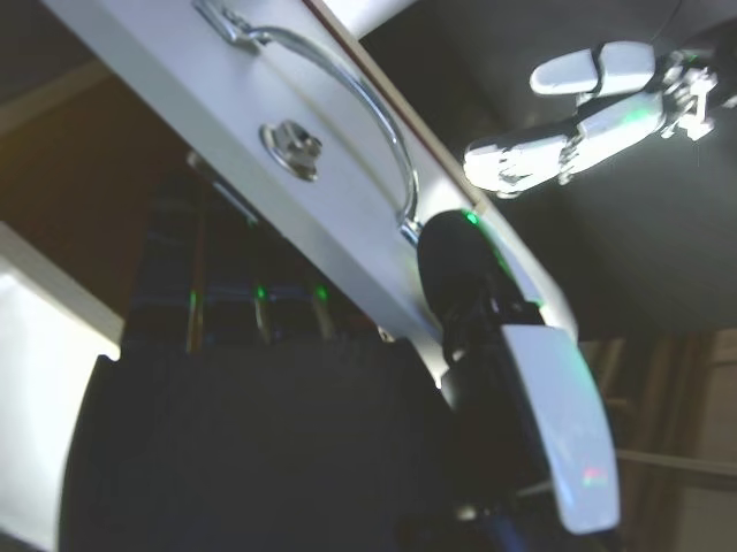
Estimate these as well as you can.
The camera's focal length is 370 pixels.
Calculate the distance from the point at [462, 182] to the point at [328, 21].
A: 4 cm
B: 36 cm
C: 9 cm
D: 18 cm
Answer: D: 18 cm
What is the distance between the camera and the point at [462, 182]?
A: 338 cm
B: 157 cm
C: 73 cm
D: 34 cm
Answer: D: 34 cm
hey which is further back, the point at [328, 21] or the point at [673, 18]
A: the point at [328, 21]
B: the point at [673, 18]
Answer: B: the point at [673, 18]
